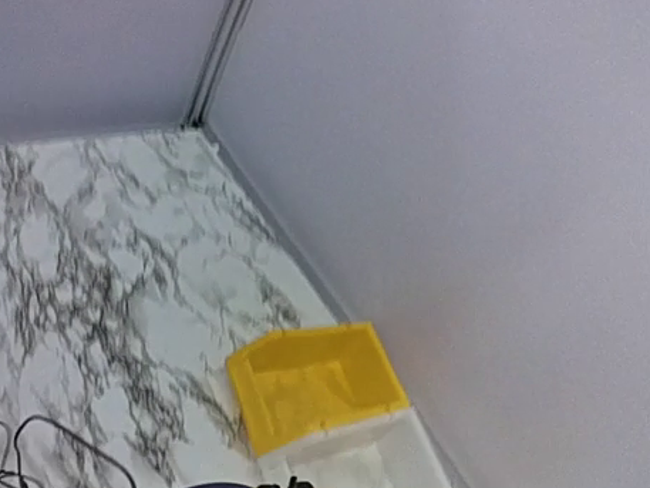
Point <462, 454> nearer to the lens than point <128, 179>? Yep
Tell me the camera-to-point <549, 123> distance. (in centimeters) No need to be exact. Somewhere near 46 cm.
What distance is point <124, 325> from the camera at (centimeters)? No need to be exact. Roughly 53 cm from the viewpoint.
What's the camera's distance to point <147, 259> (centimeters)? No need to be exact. Somewhere near 61 cm.
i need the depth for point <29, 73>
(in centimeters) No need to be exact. About 63 cm from the camera.
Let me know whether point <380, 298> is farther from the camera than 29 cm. Yep
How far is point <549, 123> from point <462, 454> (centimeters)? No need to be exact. Roughly 43 cm.
